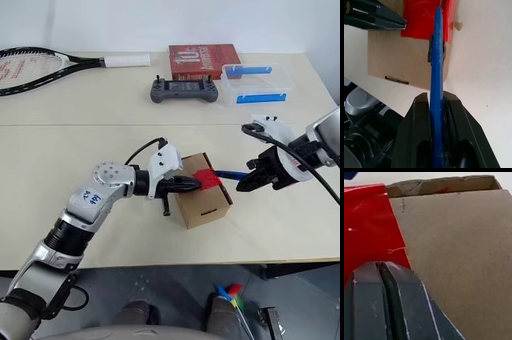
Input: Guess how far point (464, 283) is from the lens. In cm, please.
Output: 11
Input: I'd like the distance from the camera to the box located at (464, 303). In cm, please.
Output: 11
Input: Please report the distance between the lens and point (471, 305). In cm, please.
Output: 11
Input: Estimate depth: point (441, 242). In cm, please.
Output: 12
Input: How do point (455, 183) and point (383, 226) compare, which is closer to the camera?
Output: point (383, 226)
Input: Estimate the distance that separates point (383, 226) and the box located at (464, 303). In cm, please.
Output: 4
